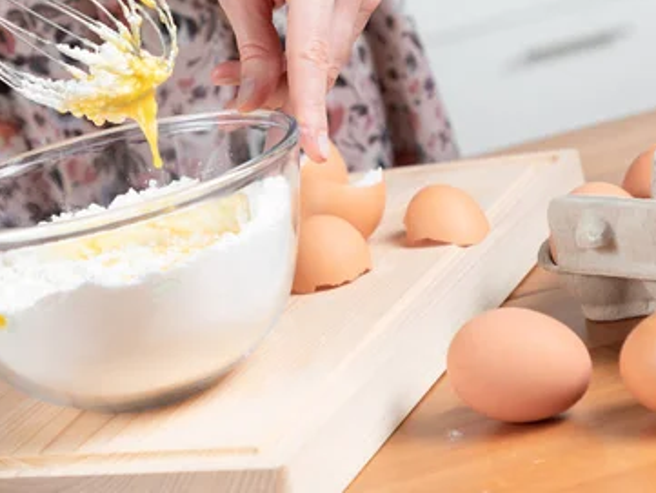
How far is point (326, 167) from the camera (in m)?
0.951
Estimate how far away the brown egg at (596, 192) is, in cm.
78.5
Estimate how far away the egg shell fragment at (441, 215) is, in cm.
89.0
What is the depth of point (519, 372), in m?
0.649
